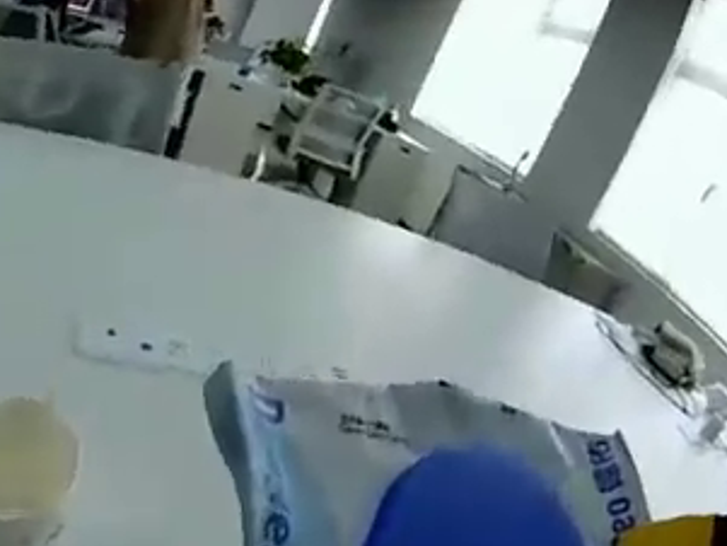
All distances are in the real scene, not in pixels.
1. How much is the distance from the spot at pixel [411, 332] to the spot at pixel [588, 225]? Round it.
2.37 metres
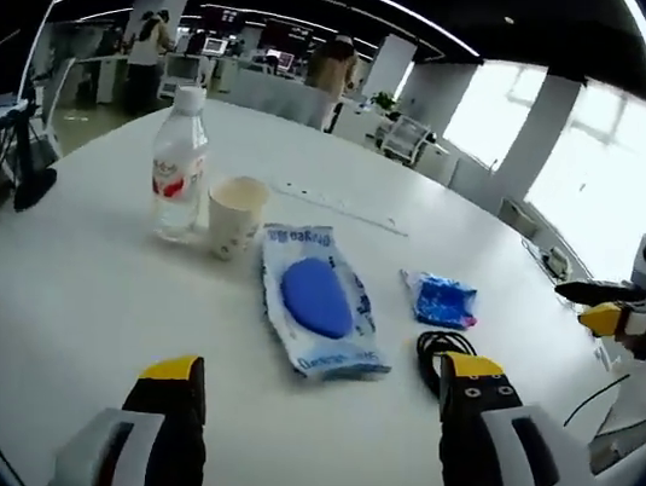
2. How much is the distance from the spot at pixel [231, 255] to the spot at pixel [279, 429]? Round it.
0.19 metres
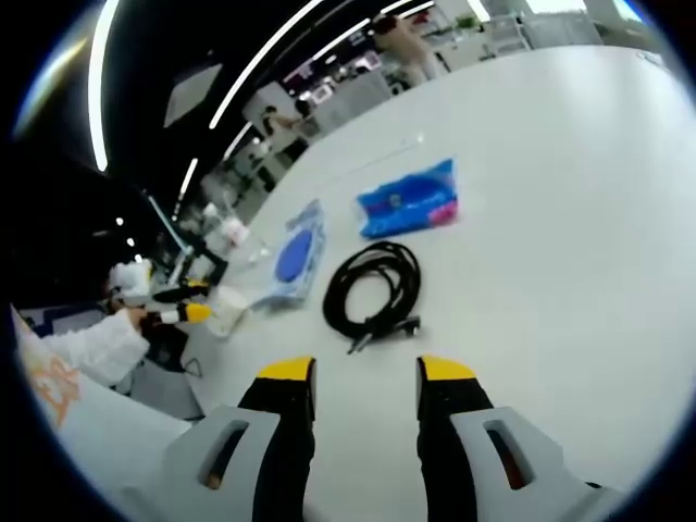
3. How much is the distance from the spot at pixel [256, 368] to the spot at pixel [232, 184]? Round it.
5.00 metres
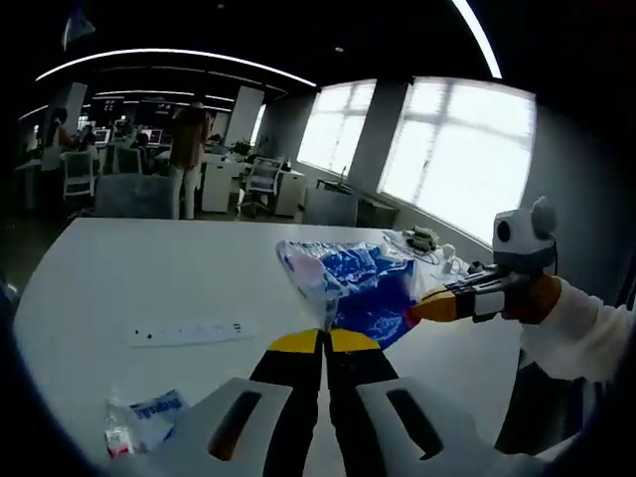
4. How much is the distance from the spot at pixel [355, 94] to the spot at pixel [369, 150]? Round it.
1.23 metres
